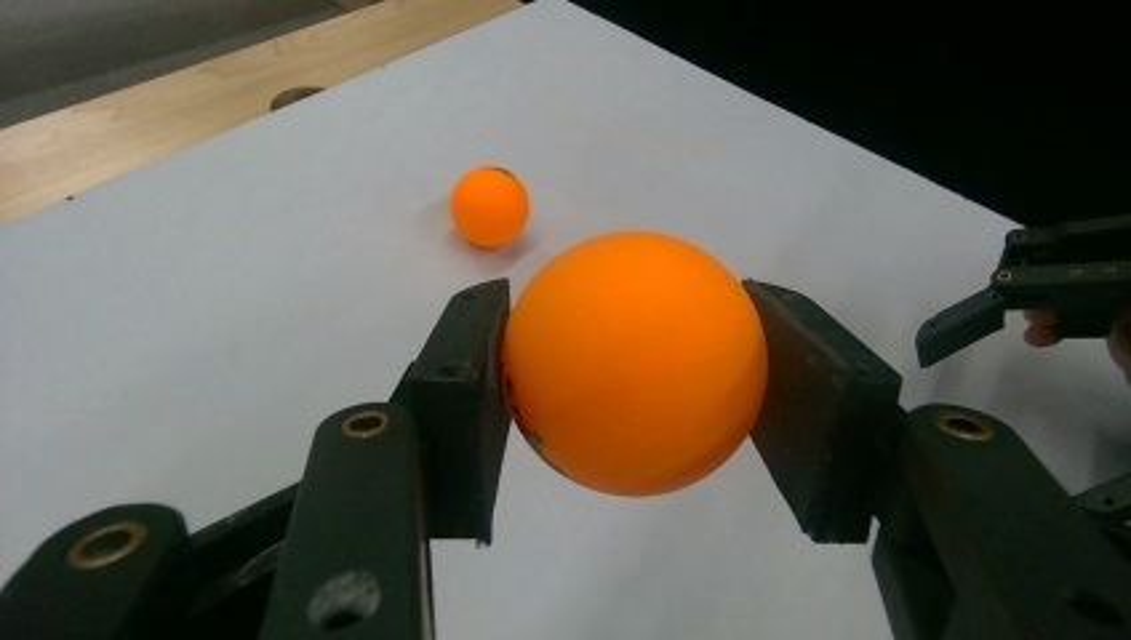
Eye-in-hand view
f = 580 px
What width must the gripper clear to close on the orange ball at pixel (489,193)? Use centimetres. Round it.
4 cm
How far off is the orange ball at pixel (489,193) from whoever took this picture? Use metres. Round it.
0.28 m
